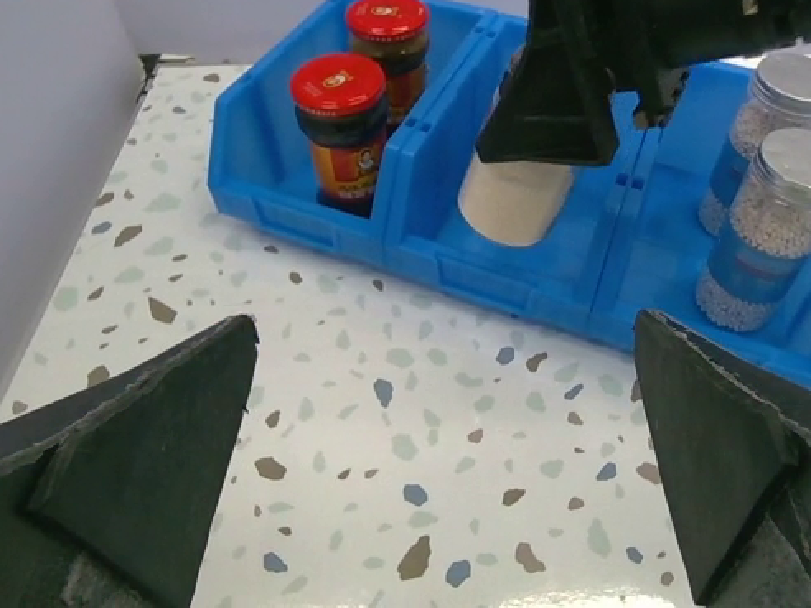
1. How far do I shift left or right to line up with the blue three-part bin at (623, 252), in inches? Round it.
Probably 4 in right.
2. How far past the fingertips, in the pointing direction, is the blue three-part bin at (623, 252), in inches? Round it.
Roughly 7 in.
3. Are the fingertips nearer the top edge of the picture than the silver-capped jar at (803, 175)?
No.
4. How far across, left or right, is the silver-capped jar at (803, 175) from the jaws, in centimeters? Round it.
From here, 20 cm right.
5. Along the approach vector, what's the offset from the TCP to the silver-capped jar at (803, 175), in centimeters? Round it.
I'd say 18 cm.
